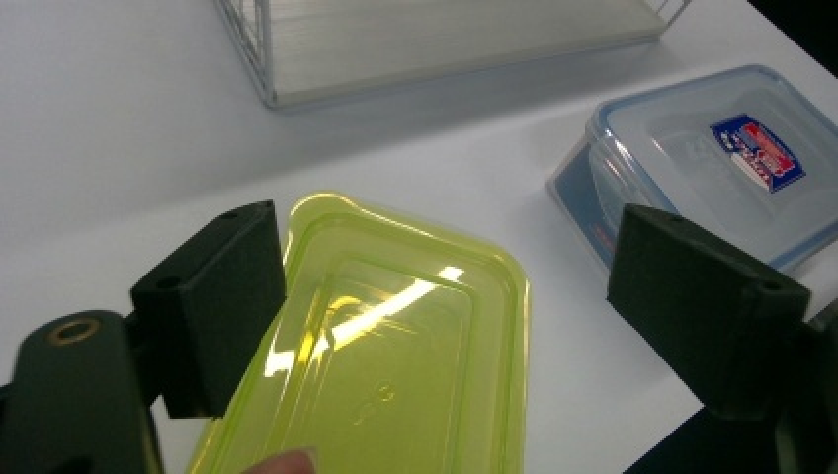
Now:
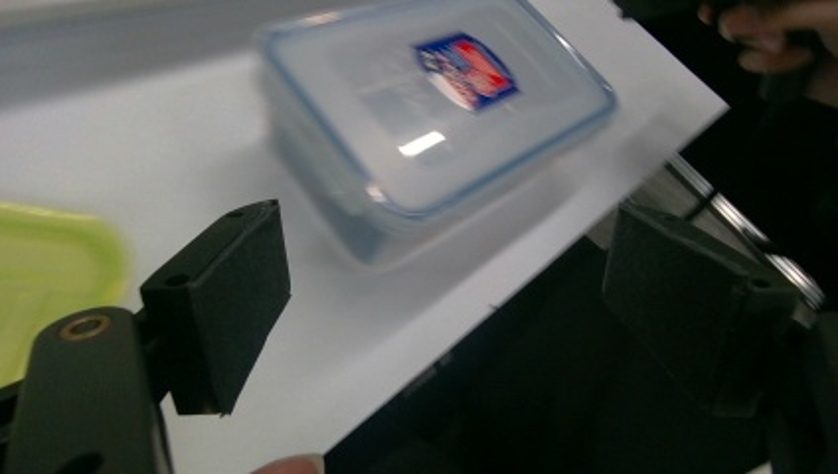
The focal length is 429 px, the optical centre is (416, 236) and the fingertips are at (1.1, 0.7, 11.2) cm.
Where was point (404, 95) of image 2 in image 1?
[713, 171]
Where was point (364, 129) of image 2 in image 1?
[688, 197]
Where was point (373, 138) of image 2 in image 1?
[696, 205]
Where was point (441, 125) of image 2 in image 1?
[746, 199]
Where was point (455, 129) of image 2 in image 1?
[757, 203]
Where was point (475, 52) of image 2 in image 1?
[762, 135]
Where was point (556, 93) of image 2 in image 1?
[833, 178]
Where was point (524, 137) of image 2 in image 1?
[815, 215]
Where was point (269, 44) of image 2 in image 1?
[603, 116]
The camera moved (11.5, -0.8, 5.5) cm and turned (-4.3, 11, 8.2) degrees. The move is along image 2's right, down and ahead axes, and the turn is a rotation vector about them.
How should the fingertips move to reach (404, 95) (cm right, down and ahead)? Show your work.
In image 1: (713, 171)
Lens distortion: small
Corrected for the turn = (713, 171) rotated by (4.3, -11, -8.2) degrees = (595, 113)
Shift in x = 595 − 404 = 191 px
Pixels from centre = 595 − 416 = 179 px
Depth = (focal length × move right − pixels from centre × move ahead) ÷ shift = (429 × 11.5 − 179 × 5.5) ÷ 191 = (4933.5 − 984.5) ÷ 191 = 3949 ÷ 191 = 20.7 cm
Right of the camera = (x − centre x) × depth ÷ focal length = (404 − 416) × 20.7 ÷ 429 = -0.6 cm
Down from the camera = (y − centre y) × depth ÷ focal length = (95 − 236) × 20.7 ÷ 429 = -6.8 cm
From the fingertips = (right, down, depth) − fingertips = (-0.6, -6.8, 20.7) − (1.1, 0.7, 11.2) = (-1.7, -7.5, 9.5) cm
Between the fingers? no
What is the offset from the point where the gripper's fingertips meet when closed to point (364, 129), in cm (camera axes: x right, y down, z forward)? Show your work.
In image 1: (688, 197)
Lens distortion: small
Corrected for the turn = (688, 197) rotated by (4.3, -11, -8.2) degrees = (577, 140)
Shift in x = 577 − 364 = 213 px
Pixels from centre = 577 − 416 = 161 px
Depth = (focal length × move right − pixels from centre × move ahead) ÷ shift = (429 × 11.5 − 161 × 5.5) ÷ 213 = (4933.5 − 885.5) ÷ 213 = 4048 ÷ 213 = 19.0 cm
Right of the camera = (x − centre x) × depth ÷ focal length = (364 − 416) × 19.0 ÷ 429 = -2.3 cm
Down from the camera = (y − centre y) × depth ÷ focal length = (129 − 236) × 19.0 ÷ 429 = -4.7 cm
From the fingertips = (right, down, depth) − fingertips = (-2.3, -4.7, 19.0) − (1.1, 0.7, 11.2) = (-3.4, -5.4, 7.8) cm
Between the fingers? no
